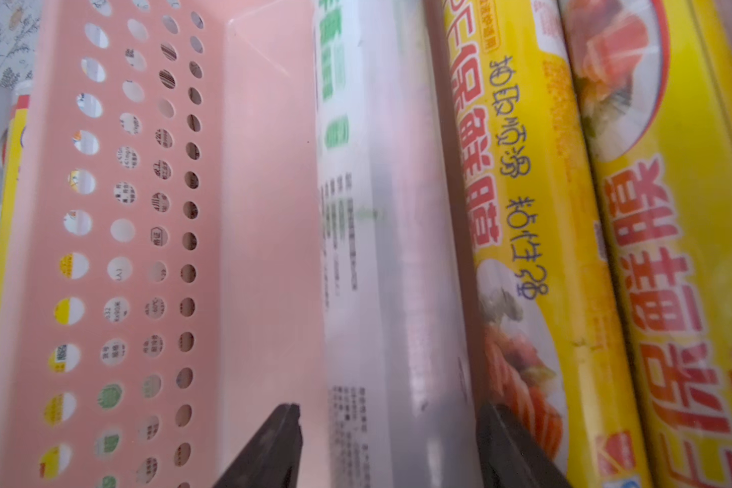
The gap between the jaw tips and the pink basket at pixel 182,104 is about 17 centimetres.
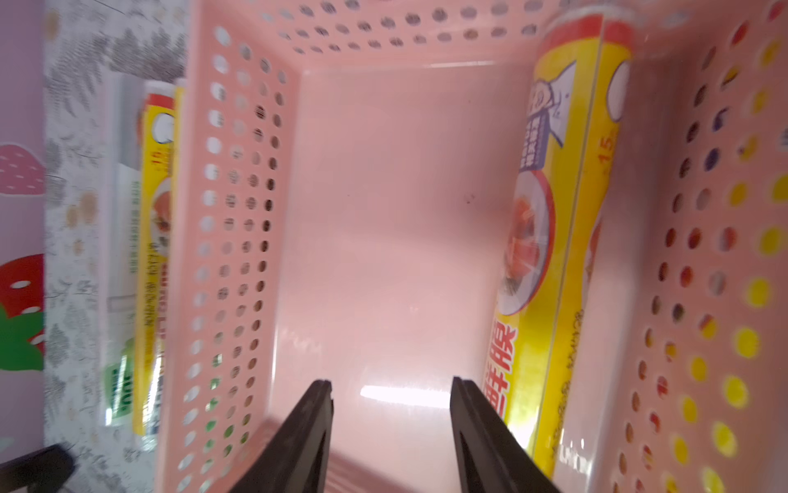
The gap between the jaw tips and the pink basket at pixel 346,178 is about 16 centimetres.
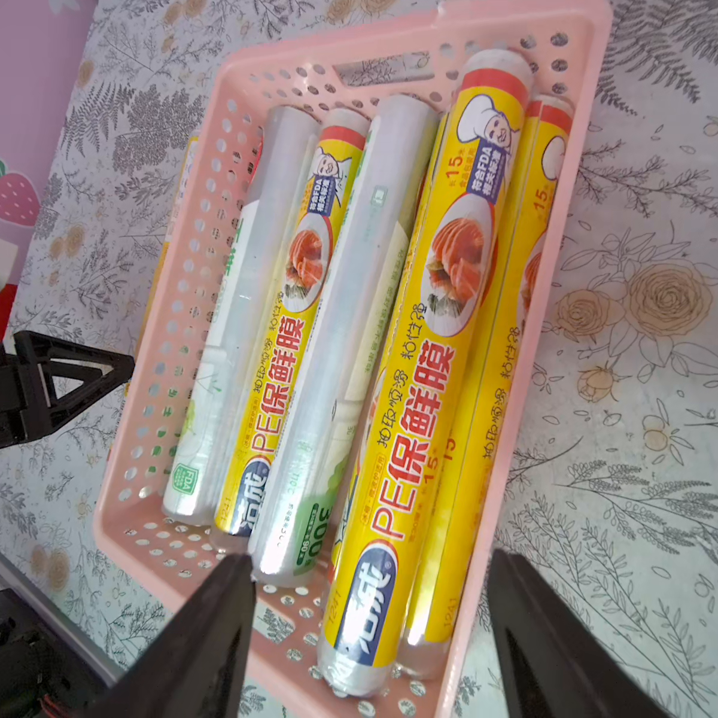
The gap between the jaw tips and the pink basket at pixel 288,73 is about 30 centimetres.
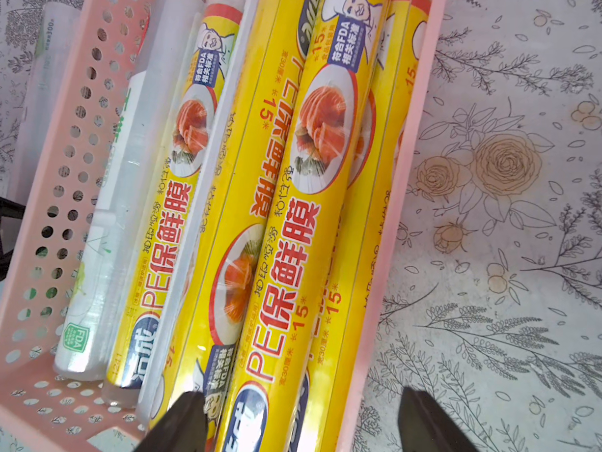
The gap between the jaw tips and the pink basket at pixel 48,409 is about 23 centimetres.
